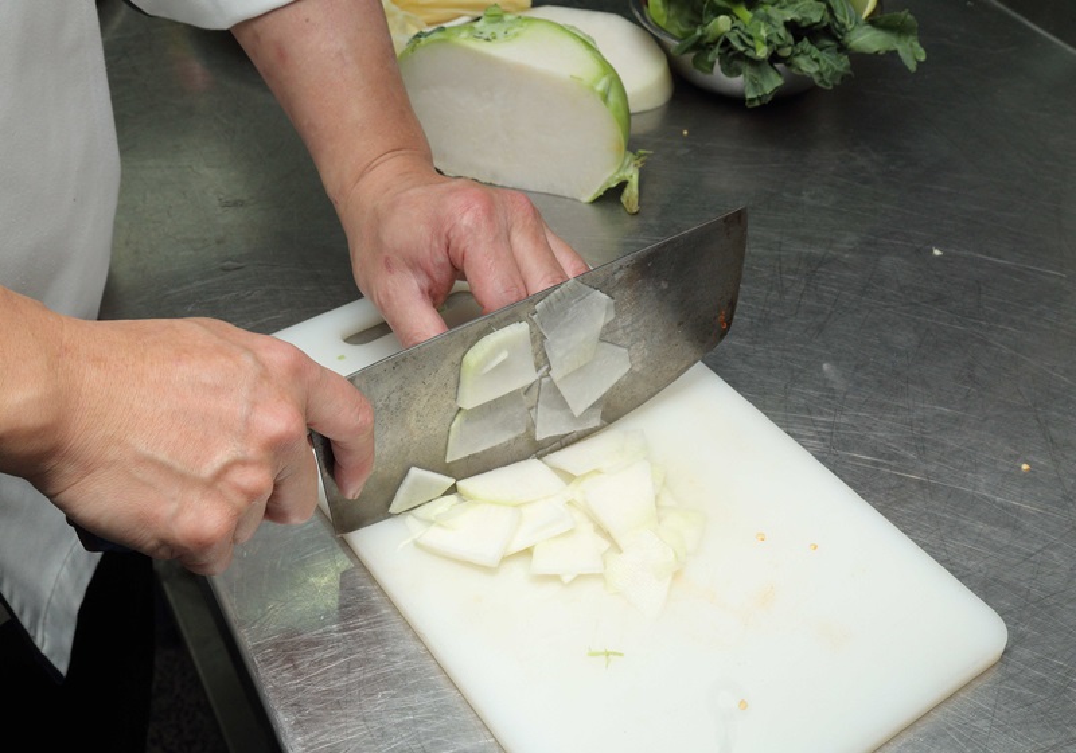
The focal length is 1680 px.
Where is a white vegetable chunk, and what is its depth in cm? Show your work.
Position in the image: (513, 483)
Edges: (456, 488), (562, 479)
Size in the image = √((562 - 456)² + (488 - 479)²) = 106 px
True size ≈ 4.7 cm
Distance from the camera = focal length · true size / size in the image = 1680 · 4.7 / 106 = 74.5 cm
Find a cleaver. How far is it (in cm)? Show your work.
Position in the image: (646, 322)
Edges: (323, 479), (743, 261)
Size in the image = √((743 - 323)² + (479 - 261)²) = 473 px
True size ≈ 21.2 cm
Distance from the camera = focal length · true size / size in the image = 1680 · 21.2 / 473 = 75.3 cm
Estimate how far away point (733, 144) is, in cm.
97.7
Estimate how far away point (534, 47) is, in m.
0.888
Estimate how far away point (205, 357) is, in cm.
63.1
